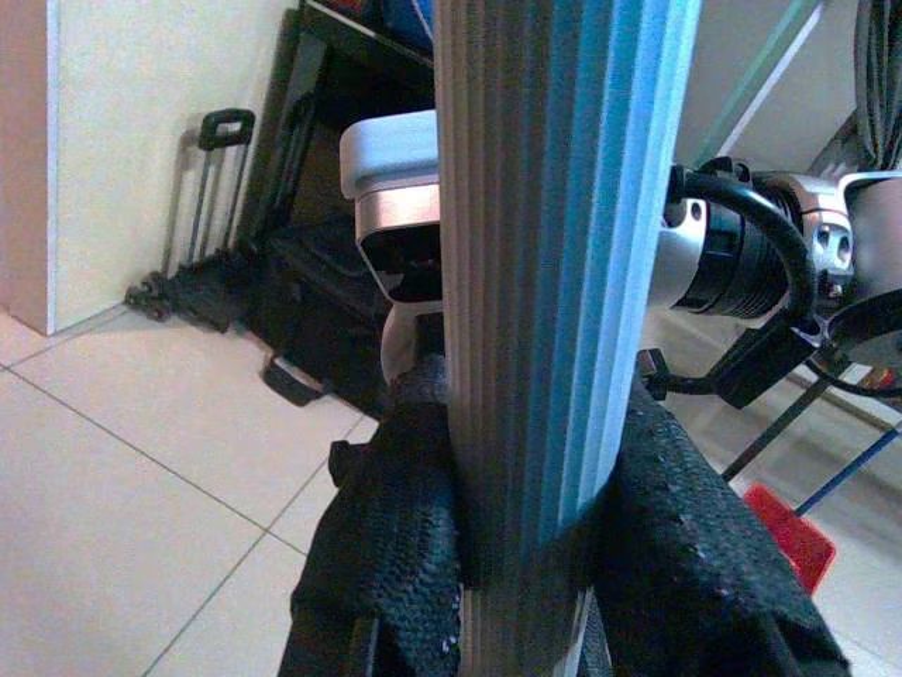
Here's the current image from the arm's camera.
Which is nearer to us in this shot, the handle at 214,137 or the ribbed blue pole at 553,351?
ribbed blue pole

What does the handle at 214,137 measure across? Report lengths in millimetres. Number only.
67

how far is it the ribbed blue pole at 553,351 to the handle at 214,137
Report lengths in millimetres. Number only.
1147

